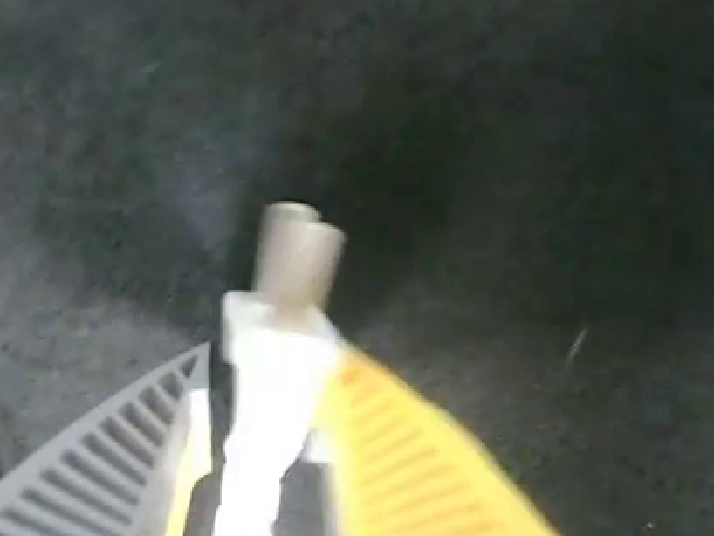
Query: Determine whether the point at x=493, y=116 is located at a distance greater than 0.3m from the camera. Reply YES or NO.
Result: NO
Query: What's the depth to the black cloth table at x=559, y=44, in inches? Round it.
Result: 4in
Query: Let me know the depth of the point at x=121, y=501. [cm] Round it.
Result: 9cm
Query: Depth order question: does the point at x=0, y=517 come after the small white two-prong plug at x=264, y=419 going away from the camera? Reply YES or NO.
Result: NO
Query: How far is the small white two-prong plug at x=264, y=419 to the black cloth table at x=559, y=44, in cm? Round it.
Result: 7cm
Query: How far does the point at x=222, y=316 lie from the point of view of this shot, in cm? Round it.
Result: 13cm
